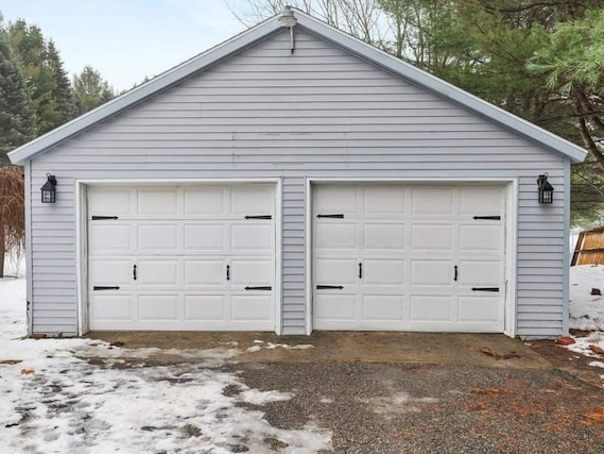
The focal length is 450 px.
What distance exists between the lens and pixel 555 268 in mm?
5858

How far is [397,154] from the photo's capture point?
594 centimetres

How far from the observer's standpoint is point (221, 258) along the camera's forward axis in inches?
241

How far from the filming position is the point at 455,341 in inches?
225

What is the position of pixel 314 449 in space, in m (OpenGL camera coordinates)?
(0.09, -1.51, -3.03)

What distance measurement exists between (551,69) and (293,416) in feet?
20.7

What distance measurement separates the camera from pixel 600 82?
6.18 metres

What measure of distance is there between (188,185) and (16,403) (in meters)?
3.26

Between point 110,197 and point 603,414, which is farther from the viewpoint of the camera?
point 110,197

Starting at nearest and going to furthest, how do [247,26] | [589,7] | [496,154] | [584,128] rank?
1. [496,154]
2. [589,7]
3. [584,128]
4. [247,26]

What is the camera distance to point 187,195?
6140 millimetres

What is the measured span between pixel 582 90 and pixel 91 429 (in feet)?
28.8

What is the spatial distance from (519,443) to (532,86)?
592cm

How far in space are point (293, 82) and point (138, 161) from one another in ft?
7.65

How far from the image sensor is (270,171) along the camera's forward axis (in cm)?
597

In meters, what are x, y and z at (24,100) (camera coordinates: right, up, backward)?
(-13.96, 6.36, -22.17)

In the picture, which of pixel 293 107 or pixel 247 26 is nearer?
pixel 293 107

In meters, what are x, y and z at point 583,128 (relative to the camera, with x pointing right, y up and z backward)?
(6.13, 2.15, -9.82)

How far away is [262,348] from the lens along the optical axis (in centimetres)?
542

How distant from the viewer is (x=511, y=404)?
3830mm

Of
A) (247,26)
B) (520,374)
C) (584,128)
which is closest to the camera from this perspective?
(520,374)

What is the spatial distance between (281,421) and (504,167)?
4.34 m
